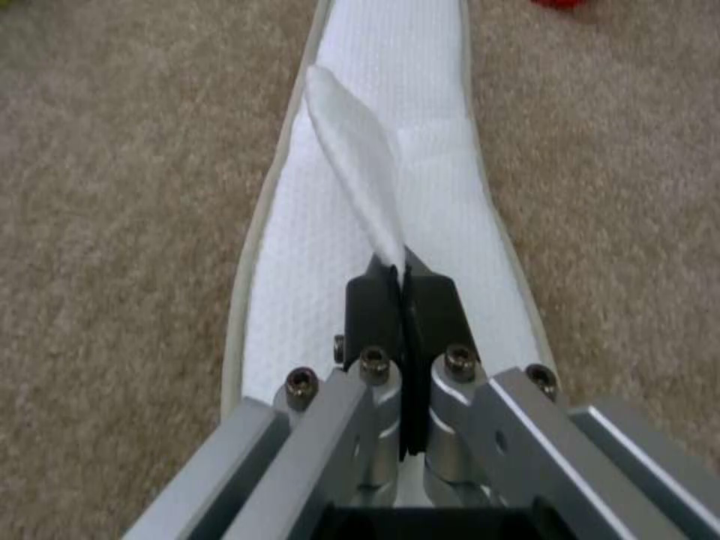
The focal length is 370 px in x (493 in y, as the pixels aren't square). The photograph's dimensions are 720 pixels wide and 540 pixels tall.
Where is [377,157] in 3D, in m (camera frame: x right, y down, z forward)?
(0.008, -0.038, 0.163)

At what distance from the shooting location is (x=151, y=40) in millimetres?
204

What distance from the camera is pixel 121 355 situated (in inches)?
5.05

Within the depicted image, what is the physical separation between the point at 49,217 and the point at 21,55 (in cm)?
9.2

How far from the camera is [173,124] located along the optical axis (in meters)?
0.18

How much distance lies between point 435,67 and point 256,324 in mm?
148

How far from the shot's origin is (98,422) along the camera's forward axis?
0.389 feet

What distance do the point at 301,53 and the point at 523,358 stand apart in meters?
0.17

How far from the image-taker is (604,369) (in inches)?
5.60

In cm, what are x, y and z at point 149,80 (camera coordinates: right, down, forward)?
(-11.0, -7.5, 19.0)

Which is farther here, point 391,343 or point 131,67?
point 131,67

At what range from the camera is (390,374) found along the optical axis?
0.307ft

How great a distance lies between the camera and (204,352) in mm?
132

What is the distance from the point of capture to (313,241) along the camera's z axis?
0.15 m

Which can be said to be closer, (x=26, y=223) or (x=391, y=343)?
(x=391, y=343)

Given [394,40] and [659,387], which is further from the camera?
[394,40]

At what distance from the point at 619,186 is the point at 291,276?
0.561 feet
